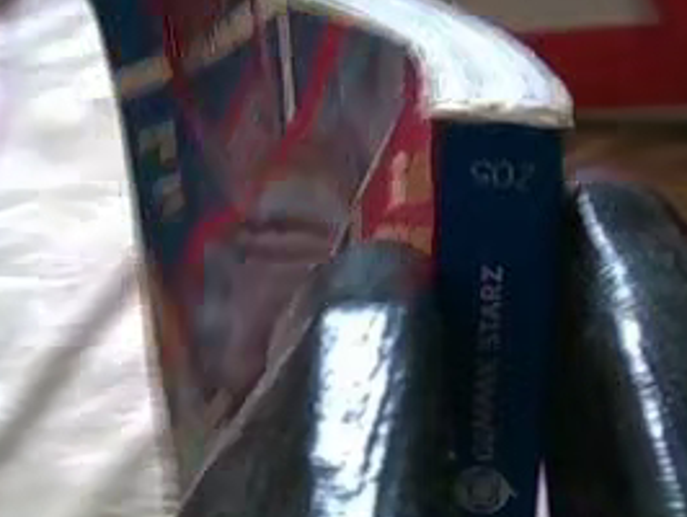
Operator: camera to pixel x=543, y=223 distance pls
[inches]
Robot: Approximately 3in.
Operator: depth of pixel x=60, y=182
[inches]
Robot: Approximately 31in.
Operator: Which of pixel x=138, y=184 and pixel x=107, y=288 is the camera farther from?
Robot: Pixel x=107, y=288.
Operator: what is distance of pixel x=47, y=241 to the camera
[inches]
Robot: Approximately 29in.
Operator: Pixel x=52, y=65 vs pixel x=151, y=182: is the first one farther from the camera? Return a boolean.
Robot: True
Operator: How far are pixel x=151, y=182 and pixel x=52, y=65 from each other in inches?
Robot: Approximately 29in.
